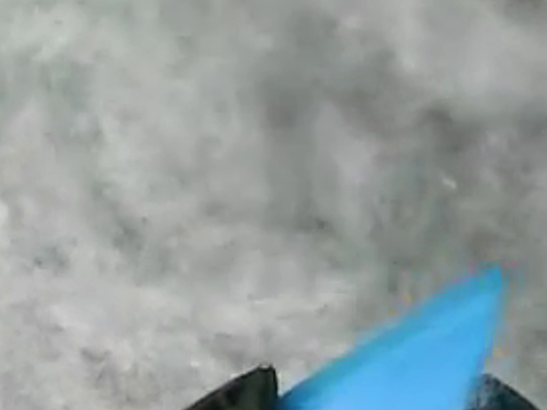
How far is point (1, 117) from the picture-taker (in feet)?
0.444

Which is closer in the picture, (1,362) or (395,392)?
(395,392)

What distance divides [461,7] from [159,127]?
0.045 metres

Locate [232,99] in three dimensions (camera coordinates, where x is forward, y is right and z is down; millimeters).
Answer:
(129, -6, -15)

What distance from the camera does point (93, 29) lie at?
12.8 cm

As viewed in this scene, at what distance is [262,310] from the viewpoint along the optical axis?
141mm

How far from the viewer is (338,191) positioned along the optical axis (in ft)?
0.431

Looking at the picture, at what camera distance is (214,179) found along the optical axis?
13.4 cm

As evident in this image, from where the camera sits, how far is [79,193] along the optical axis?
0.138 metres

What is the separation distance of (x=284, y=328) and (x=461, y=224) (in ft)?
0.107

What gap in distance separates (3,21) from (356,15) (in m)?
0.048

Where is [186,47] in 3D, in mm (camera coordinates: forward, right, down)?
(127, -12, -21)

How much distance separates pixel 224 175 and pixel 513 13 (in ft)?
0.152

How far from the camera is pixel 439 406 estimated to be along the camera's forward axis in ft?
0.374

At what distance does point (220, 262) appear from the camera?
13.9 centimetres

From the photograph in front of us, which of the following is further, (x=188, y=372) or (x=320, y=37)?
(x=188, y=372)

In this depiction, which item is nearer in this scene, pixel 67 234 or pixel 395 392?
pixel 395 392

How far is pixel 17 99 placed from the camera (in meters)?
0.134

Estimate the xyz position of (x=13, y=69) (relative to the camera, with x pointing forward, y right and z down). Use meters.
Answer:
(0.132, -0.036, -0.019)

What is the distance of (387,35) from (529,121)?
2.3cm
